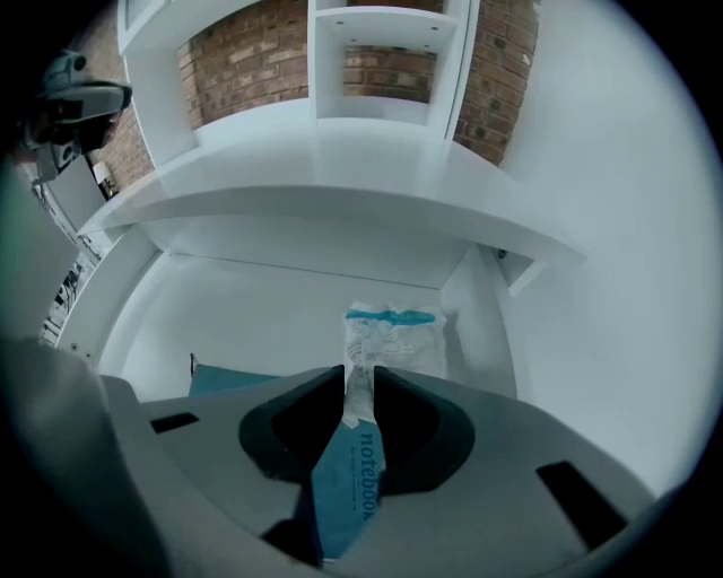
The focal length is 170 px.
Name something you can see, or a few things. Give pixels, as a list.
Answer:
- crumpled packet [395, 338]
- brick wall [254, 57]
- blue notebook [232, 382]
- open drawer [271, 299]

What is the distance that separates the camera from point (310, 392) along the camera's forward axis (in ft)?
0.215

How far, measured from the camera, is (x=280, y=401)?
5.5cm

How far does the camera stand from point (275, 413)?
0.051 meters

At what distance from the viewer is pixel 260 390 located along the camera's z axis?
60 millimetres

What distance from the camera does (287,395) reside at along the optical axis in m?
0.059
